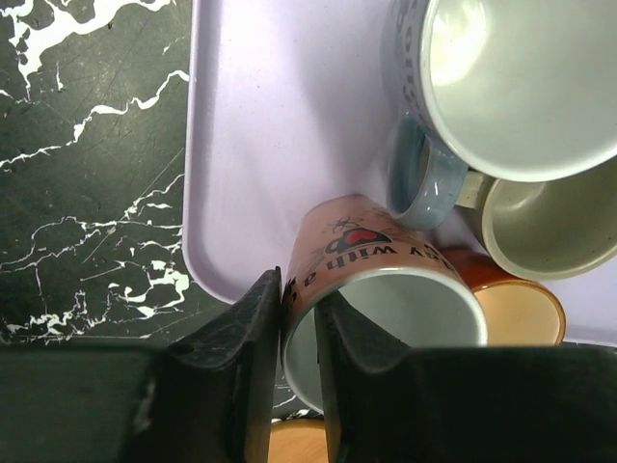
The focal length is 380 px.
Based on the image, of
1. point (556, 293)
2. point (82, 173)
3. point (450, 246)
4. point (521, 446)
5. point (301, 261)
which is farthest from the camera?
point (556, 293)

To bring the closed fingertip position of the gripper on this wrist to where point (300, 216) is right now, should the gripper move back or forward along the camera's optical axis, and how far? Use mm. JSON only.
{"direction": "forward", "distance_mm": 47}

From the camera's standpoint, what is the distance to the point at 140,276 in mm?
211

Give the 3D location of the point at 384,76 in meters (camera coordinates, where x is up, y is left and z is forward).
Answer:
(0.070, -0.037, 0.167)

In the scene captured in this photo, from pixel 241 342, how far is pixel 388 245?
60 mm

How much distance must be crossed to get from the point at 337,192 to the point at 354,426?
0.461 feet

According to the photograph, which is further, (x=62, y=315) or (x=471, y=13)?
(x=62, y=315)

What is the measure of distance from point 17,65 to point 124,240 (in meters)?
0.090

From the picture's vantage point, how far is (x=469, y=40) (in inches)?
6.29

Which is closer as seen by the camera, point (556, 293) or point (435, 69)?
point (435, 69)

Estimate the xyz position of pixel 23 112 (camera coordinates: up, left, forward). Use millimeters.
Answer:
(55, 126, 170)

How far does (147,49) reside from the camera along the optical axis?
0.161 meters

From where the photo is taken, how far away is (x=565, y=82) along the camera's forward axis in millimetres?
115

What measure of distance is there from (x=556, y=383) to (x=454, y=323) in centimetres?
9.9

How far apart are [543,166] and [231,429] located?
0.098 meters

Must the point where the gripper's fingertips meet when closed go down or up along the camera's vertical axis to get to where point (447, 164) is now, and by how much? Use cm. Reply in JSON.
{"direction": "up", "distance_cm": 4.0}

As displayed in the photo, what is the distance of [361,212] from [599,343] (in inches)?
8.18

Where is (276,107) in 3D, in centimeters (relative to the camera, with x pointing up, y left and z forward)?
(5.7, 1.1, 17.1)

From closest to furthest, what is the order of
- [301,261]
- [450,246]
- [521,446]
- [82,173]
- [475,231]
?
[521,446]
[301,261]
[475,231]
[82,173]
[450,246]

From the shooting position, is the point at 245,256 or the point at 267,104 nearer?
the point at 267,104

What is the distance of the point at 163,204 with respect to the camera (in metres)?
0.193

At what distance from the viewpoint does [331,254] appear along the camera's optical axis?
4.95 inches

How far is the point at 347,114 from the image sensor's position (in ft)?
0.571

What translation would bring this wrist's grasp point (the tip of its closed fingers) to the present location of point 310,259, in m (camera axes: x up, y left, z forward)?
(0.010, -0.005, -0.019)

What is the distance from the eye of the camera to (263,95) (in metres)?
0.169

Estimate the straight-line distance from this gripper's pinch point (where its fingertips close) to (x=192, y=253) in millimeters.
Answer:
71

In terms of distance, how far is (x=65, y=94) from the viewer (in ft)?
0.548
